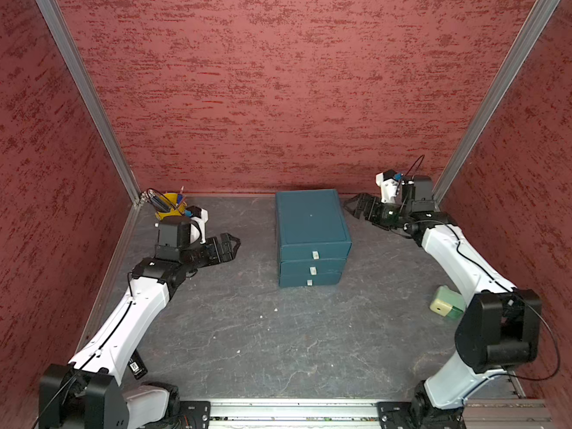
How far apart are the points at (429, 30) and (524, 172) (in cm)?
45.7
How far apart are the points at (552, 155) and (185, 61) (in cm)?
96.7
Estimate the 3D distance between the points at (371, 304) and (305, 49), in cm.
75.0
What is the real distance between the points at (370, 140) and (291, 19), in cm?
46.6
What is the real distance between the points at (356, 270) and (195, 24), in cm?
84.2
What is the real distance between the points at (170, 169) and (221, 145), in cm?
23.0
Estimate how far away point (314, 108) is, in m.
0.978
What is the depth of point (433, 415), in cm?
65.2
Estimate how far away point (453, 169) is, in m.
1.145
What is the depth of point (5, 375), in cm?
66.3
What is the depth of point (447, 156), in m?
1.126
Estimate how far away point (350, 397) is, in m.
0.790
